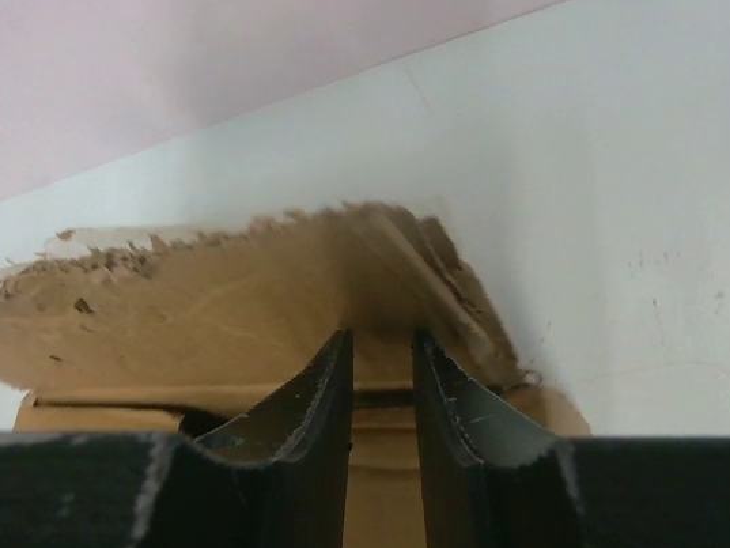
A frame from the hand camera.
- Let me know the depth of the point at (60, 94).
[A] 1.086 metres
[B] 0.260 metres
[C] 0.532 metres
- C
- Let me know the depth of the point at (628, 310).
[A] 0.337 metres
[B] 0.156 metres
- A
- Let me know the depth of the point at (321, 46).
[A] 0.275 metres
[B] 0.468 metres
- B
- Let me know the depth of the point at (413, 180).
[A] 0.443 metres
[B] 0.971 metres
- A
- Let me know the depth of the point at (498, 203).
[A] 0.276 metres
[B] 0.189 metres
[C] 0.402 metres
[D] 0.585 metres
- C
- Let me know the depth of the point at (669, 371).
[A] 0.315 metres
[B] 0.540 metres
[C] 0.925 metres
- A
